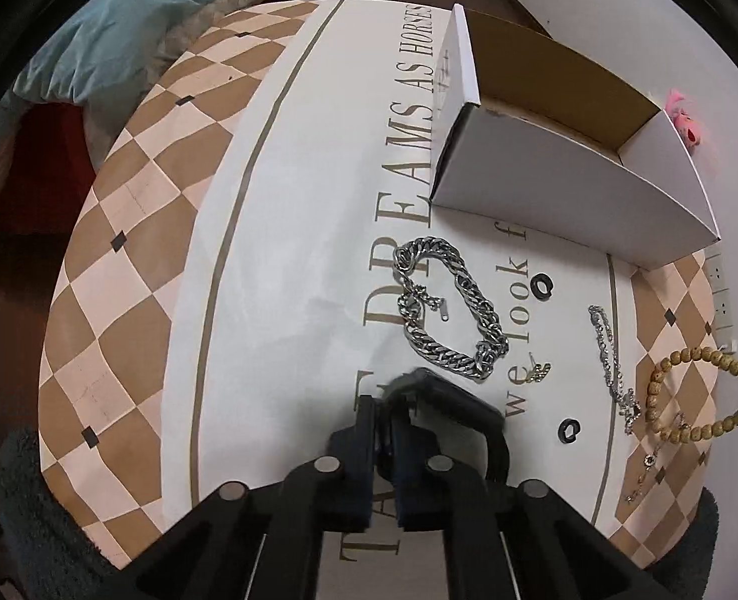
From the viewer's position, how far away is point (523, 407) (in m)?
0.127

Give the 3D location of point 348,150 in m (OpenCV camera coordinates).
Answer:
(-0.012, -0.084, 0.158)

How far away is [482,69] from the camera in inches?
6.22

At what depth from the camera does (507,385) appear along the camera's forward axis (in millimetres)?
130

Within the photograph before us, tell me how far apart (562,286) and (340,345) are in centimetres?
12.2

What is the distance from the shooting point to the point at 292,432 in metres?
0.120

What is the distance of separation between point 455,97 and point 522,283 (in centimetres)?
9.6

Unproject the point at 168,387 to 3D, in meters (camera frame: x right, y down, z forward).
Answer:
(-0.097, 0.040, 0.121)

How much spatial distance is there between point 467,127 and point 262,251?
0.105 meters

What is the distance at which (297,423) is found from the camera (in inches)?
4.78

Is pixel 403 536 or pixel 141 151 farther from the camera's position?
pixel 141 151

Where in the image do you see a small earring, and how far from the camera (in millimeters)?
(537, 373), 132 millimeters

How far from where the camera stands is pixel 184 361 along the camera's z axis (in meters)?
0.125

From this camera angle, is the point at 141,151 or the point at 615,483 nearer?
the point at 615,483

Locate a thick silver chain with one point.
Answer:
(447, 308)

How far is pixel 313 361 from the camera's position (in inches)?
5.06

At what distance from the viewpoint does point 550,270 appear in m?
0.146

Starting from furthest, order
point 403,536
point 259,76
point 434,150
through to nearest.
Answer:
point 259,76
point 434,150
point 403,536

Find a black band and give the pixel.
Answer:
(457, 403)

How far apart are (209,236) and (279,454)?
0.111 metres

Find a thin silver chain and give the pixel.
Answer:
[610, 363]
